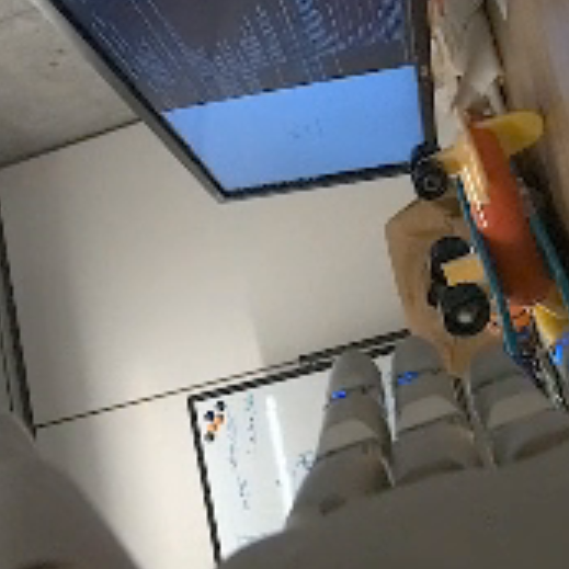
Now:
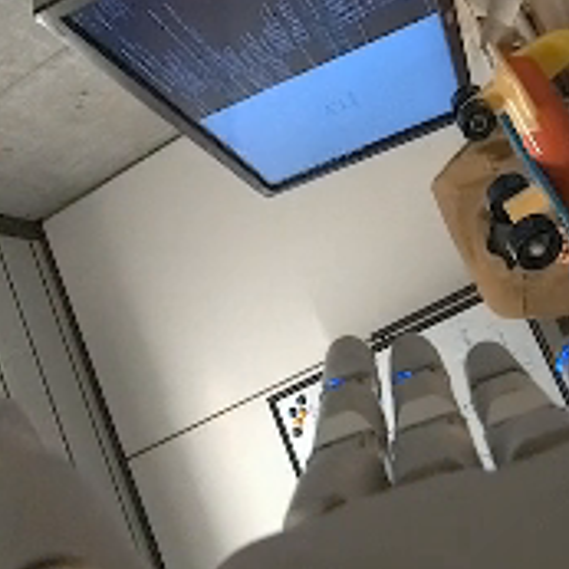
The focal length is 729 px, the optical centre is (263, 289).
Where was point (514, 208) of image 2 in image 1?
[451, 272]
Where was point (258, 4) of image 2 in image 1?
[239, 15]
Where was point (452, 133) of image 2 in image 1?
[404, 184]
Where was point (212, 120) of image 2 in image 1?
[175, 115]
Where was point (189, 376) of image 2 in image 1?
[115, 359]
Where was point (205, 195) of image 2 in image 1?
[160, 184]
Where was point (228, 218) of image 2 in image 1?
[179, 213]
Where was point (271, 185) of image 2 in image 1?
[225, 192]
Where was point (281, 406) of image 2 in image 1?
[199, 407]
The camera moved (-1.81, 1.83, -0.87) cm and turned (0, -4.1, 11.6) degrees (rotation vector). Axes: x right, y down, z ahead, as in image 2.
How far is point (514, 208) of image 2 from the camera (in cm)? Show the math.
Match in image 1: (451, 272)
Lens distortion: small, but non-square pixels can throw off triangulation
Depth ≈ 92.1 cm
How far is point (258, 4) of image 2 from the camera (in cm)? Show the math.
Match in image 1: (239, 15)
Lens distortion: small, but non-square pixels can throw off triangulation
Depth ≈ 75.4 cm
